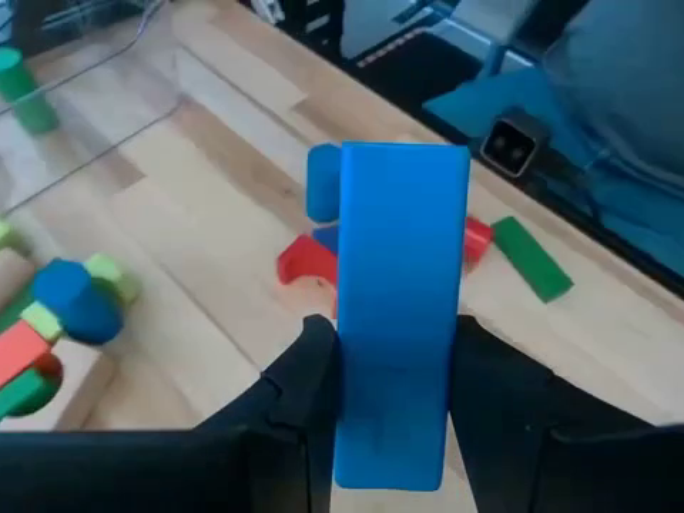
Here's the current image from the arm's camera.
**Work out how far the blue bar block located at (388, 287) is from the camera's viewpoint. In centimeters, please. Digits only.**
9.0

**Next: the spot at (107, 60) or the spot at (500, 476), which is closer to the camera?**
spot at (500, 476)

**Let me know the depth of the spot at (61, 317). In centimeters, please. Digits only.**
27.3

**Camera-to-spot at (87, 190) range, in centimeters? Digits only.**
38.1

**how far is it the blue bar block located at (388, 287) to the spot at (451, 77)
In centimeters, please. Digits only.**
194.3

